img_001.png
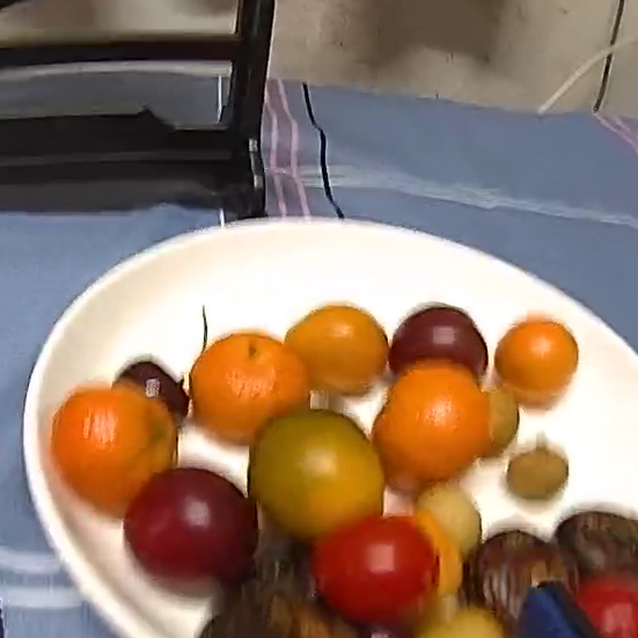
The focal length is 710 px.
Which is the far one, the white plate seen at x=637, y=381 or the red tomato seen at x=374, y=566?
the white plate

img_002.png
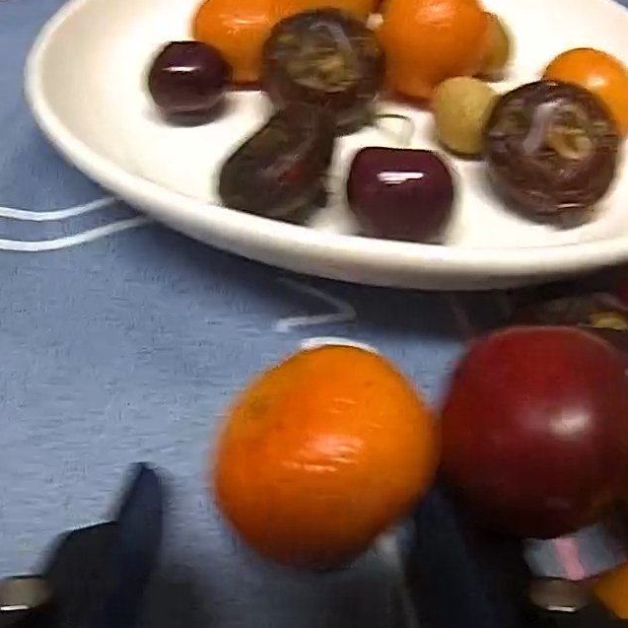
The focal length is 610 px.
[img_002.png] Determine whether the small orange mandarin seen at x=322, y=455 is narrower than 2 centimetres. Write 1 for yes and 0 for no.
0

